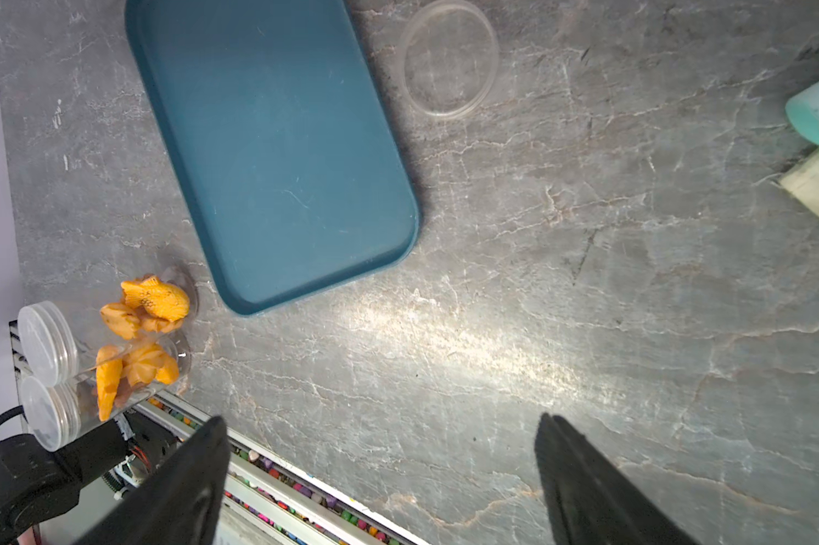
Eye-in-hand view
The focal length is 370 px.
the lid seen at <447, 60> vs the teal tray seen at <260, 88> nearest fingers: The lid.
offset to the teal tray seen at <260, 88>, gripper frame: 10.4 centimetres left, then 5.0 centimetres up, then 26.1 centimetres forward.
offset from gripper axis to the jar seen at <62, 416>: 26.8 centimetres left, then 17.9 centimetres down.
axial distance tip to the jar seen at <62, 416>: 14.6 centimetres.
